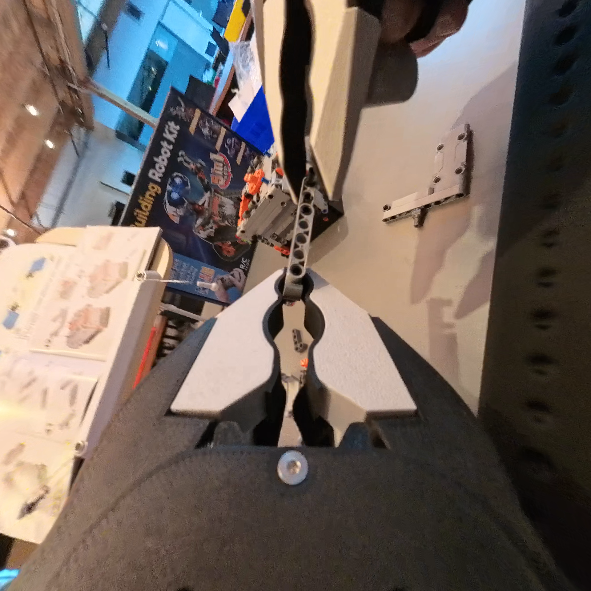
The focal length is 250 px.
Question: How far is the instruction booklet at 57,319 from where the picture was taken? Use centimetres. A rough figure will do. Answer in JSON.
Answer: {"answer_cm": 32}

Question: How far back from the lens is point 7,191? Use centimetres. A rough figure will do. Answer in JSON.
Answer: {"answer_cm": 475}

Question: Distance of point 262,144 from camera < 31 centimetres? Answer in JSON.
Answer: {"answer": false}

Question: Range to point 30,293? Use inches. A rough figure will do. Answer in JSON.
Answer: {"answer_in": 14}

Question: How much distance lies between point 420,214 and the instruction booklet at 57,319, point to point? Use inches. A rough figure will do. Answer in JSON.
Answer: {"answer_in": 17}

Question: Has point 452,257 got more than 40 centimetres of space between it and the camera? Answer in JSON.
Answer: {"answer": false}

